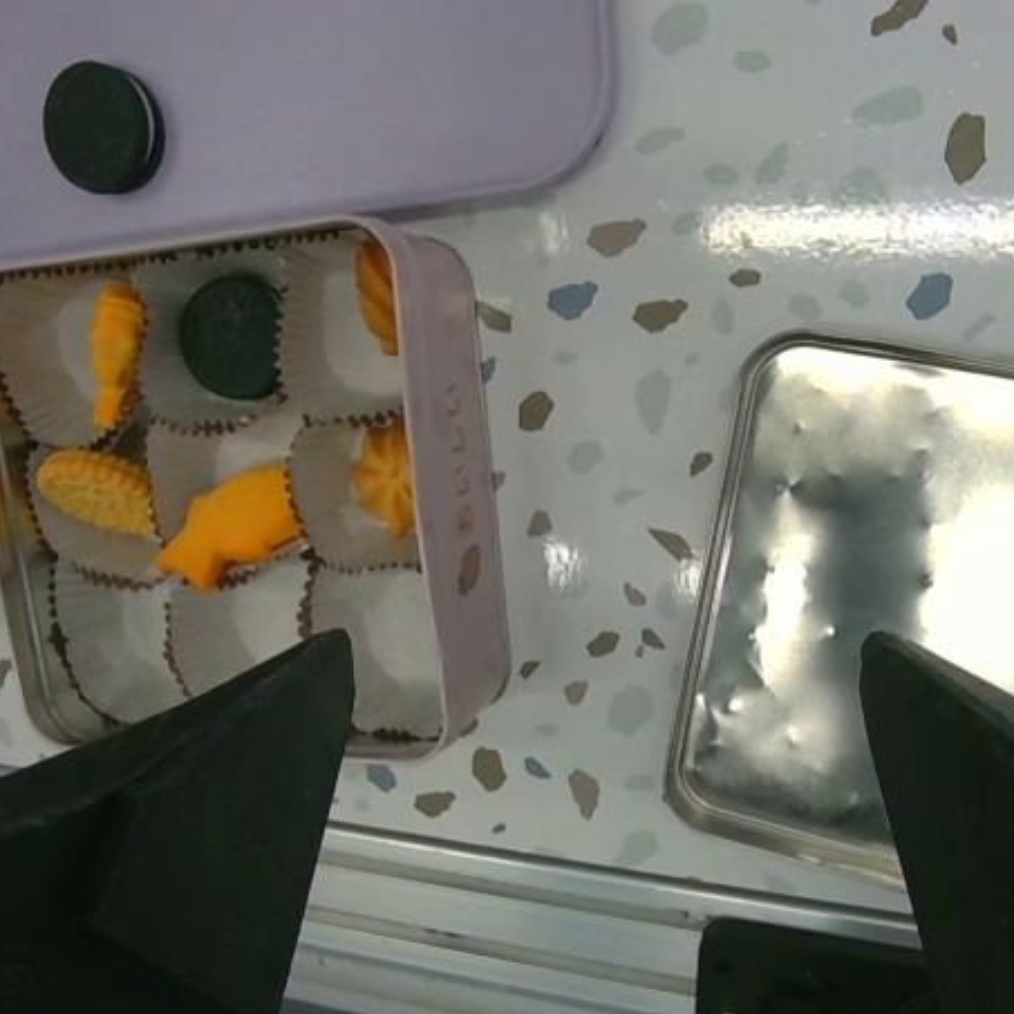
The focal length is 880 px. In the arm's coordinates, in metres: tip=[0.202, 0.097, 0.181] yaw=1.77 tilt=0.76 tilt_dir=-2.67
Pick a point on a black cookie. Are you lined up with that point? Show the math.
Black cookie: pixel (99, 115)
Spot straight below the gripper: (732, 529)
Offset right in the image ~ -0.236 m
Offset up in the image ~ 0.153 m
Image right, in the arm's axes = (cos(yaw), sin(yaw)) = (cos(1.77), sin(1.77)) = (-0.198, 0.980)
Image up, in the arm's axes = (-sin(yaw), cos(yaw)) = (-0.980, -0.198)
Move = offset right * image right + offset up * image up = -0.236 * (-0.198, 0.980) + 0.153 * (-0.980, -0.198) = (-0.103, -0.262) m
Target = tip + move = (0.202, 0.097) + (-0.103, -0.262) = (0.099, -0.165) m
Length of the move = sqrt((-0.103)**2 + (-0.262)**2) = 0.282 m
Lined up (within 0.02 m)? 0.282 >= 0.02, so no
